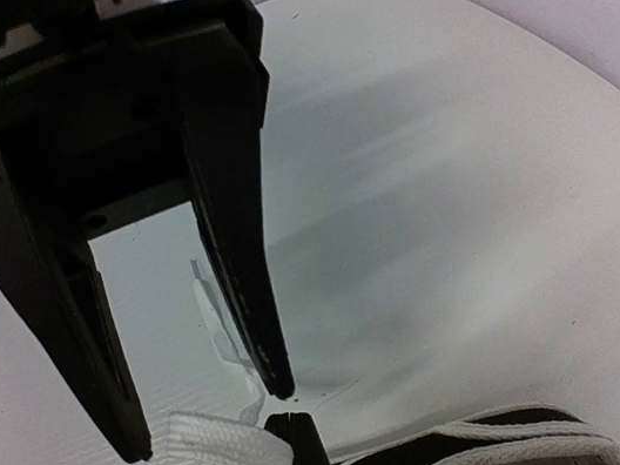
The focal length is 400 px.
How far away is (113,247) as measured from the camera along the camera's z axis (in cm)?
28.2

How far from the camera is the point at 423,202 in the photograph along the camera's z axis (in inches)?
9.95

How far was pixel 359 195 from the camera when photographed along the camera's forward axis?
0.266 meters

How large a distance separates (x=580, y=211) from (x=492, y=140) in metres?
0.085

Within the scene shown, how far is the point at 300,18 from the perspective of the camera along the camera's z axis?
0.452m

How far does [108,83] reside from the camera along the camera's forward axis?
8.0 centimetres

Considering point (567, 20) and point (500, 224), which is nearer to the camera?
point (500, 224)

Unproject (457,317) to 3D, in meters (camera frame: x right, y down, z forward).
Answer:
(0.079, 0.046, 0.204)

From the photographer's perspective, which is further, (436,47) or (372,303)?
(436,47)

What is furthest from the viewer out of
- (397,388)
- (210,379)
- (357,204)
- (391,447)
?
(357,204)

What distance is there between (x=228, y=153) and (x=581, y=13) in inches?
15.68

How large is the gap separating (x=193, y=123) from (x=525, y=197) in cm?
22.8

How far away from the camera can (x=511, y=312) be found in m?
0.199

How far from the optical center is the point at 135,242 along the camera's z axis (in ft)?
0.919

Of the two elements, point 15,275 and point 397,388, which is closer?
point 15,275

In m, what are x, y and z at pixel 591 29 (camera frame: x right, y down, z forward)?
(0.273, -0.192, 0.291)

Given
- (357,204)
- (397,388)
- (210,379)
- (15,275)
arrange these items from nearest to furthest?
(15,275) → (397,388) → (210,379) → (357,204)

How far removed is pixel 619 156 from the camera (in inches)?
9.54

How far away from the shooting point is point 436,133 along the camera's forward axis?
0.287 meters

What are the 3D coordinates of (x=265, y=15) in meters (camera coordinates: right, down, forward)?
(-0.056, -0.285, 0.477)

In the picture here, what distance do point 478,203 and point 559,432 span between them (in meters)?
0.168

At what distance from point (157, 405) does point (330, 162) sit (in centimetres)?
19.9

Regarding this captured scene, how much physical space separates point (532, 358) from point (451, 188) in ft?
0.399
